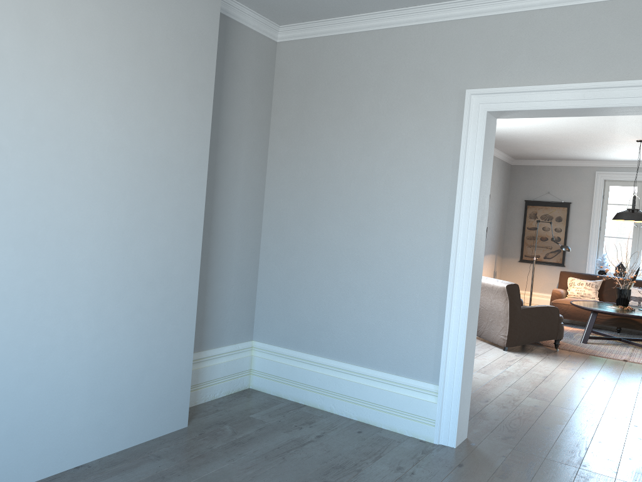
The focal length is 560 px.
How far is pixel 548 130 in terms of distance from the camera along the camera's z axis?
721 cm

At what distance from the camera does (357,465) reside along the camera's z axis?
3.06 metres

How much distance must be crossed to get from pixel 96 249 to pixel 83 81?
81cm

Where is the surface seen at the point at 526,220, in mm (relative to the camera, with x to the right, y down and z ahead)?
(3742, -306, 10132)

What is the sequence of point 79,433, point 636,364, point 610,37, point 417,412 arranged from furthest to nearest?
point 636,364
point 417,412
point 610,37
point 79,433

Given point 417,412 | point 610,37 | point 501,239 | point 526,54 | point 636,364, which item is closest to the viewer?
point 610,37

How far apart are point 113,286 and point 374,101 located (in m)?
2.07

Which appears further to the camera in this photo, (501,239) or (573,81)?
(501,239)

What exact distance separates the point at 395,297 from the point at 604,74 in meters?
1.78

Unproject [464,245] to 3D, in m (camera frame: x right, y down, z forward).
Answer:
(0.88, 0.05, 3.41)

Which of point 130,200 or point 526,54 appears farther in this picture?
point 526,54

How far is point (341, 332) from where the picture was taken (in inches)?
153

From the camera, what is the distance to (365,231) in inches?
150

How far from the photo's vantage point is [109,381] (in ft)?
9.49

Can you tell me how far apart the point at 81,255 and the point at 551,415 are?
11.6 feet

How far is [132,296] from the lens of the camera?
297 cm

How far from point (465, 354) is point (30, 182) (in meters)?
2.57

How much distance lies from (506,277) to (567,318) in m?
1.90

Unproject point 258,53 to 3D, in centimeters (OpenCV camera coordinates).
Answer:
(-46, -135, 408)

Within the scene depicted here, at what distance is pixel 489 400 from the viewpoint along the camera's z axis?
4.48 m

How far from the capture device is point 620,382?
542 cm

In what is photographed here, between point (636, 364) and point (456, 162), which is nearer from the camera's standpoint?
point (456, 162)

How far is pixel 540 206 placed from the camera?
1000cm
